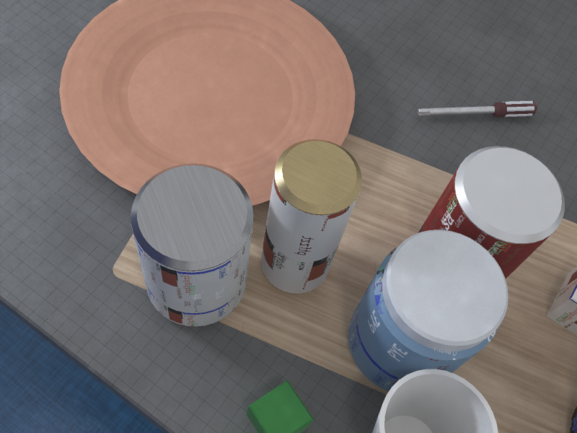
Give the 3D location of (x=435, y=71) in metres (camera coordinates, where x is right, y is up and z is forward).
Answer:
(0.139, 0.137, 0.610)

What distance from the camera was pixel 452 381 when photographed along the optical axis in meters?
0.395

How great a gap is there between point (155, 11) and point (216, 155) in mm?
161

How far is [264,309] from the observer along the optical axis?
0.480m

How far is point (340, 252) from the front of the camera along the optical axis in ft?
1.669

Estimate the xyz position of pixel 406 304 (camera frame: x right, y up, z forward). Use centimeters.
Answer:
(6.8, -5.1, 37.0)

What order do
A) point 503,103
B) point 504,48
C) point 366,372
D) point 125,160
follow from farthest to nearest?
1. point 504,48
2. point 503,103
3. point 125,160
4. point 366,372

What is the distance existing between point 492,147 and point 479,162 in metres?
0.019

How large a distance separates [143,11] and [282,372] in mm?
350

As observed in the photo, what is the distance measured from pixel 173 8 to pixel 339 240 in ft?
0.993

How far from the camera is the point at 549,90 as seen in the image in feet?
2.012

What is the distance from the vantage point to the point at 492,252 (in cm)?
42.2

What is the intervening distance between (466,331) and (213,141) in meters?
0.273

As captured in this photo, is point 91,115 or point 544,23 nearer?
point 91,115

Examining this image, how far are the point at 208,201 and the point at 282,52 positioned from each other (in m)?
0.249

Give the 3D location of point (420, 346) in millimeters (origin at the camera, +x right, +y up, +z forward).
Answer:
(77, -76, 377)

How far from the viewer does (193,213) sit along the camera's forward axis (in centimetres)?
38.8

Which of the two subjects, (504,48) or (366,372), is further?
(504,48)

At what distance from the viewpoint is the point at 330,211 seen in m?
0.374

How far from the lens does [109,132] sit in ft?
1.727

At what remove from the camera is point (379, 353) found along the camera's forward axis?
0.414m

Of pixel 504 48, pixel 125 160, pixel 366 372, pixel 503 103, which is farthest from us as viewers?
pixel 504 48

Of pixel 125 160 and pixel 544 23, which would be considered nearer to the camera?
pixel 125 160
